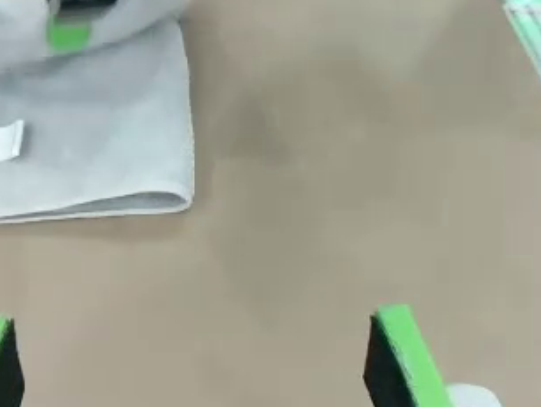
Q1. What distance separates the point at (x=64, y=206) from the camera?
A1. The camera is 0.380 m from the point at (x=64, y=206).

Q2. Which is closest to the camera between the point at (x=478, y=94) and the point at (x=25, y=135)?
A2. The point at (x=25, y=135) is the nearer one.

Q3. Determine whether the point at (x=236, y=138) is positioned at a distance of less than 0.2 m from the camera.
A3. no

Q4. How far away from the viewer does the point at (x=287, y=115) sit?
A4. Close to 0.443 m.

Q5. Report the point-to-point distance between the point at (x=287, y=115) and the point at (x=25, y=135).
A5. Roughly 0.181 m in a straight line.

